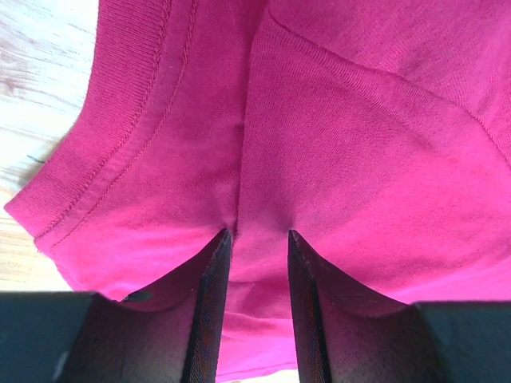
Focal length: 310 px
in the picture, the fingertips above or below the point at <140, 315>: above
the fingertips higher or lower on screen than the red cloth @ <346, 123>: lower
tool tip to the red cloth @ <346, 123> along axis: 15 mm
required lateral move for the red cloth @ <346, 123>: right
